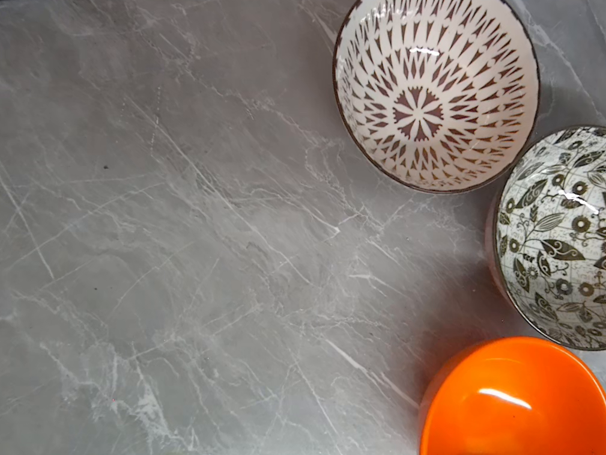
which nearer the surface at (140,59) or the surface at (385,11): the surface at (385,11)
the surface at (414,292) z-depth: 10.0 inches
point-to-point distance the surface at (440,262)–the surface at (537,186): 3.1 inches
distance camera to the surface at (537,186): 9.6 inches
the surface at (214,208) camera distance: 10.3 inches
